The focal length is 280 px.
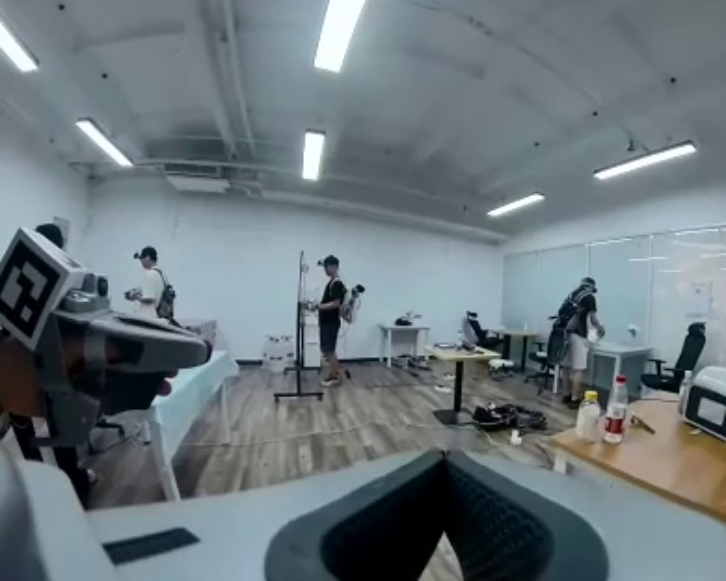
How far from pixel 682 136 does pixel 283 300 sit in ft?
22.091

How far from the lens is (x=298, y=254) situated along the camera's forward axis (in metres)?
5.283

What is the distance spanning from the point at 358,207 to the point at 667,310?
510.7 cm

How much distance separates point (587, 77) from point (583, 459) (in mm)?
3685

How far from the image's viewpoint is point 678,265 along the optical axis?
2.163 metres

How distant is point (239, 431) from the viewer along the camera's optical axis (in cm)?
248.9

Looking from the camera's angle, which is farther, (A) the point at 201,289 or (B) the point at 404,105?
(A) the point at 201,289

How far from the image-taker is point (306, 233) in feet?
17.464

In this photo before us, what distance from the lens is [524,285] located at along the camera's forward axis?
5158mm

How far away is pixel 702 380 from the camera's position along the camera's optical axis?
0.499 metres

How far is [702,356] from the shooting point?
1717mm

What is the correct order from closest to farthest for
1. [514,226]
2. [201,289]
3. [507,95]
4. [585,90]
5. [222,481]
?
[222,481] < [585,90] < [507,95] < [201,289] < [514,226]

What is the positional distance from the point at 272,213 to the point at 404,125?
276.5 centimetres

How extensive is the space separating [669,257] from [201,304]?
7.339 m

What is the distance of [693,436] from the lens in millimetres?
452

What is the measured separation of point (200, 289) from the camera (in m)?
4.978

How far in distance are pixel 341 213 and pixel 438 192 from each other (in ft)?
6.133

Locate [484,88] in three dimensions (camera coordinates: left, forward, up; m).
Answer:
(-1.301, 2.824, 2.508)

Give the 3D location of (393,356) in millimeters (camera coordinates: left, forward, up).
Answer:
(-565, 5412, -1287)

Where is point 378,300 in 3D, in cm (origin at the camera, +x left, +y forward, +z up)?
(-29.3, 544.6, -19.4)

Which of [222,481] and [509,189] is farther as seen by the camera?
[509,189]

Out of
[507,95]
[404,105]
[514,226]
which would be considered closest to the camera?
[507,95]

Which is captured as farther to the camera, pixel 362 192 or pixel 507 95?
pixel 362 192
